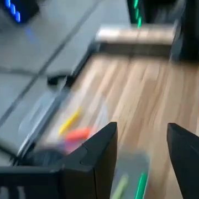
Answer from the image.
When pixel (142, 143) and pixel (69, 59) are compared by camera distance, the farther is pixel (69, 59).
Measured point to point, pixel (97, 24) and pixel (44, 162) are 2.62 m apart.
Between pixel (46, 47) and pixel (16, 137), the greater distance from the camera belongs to pixel (46, 47).
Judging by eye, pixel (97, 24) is 2.73 m from the camera.
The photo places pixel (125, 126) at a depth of 0.47 m.
